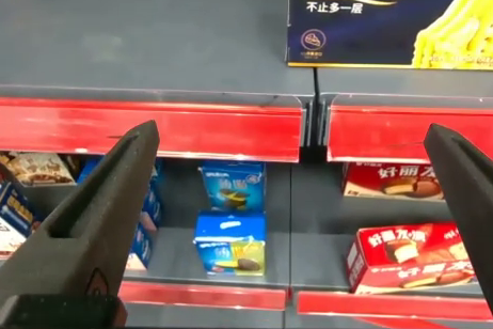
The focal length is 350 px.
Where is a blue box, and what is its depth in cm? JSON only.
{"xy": [229, 240], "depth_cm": 47.1}
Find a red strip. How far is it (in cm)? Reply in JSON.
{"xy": [210, 131], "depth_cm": 24.8}
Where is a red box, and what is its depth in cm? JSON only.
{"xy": [402, 256], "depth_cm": 47.0}
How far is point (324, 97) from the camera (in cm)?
24.4
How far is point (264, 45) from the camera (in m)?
0.279
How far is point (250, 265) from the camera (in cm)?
52.6
